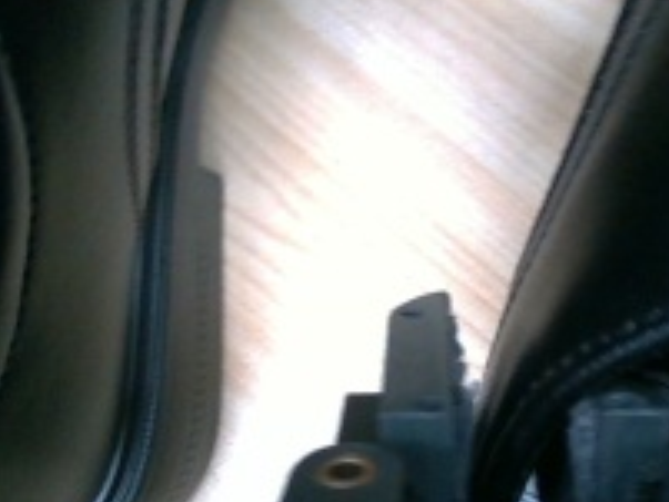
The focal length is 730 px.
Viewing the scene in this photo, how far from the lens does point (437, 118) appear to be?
16.5 cm

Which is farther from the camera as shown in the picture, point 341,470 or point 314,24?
point 314,24

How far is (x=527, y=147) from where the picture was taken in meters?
0.161

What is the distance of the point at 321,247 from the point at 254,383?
0.035 m

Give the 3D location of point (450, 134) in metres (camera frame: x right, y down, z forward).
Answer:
(0.027, -0.026, 0.164)

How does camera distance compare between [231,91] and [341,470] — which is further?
[231,91]

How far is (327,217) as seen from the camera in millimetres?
169

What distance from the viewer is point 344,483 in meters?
0.069

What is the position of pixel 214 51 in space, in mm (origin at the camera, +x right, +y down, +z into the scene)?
(-27, -46, 176)

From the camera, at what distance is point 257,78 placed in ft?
0.572

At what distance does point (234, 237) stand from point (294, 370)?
0.034 meters

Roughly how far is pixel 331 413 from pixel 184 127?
0.071 m

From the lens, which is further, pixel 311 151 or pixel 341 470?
pixel 311 151

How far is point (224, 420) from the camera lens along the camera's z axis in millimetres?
171

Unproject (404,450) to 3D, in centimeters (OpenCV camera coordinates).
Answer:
(0.8, 2.1, 7.6)

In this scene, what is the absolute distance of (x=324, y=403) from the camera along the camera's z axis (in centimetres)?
16.6

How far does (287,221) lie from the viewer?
0.560ft

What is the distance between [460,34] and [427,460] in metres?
0.116

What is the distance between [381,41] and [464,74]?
21 mm

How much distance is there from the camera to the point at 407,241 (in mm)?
165
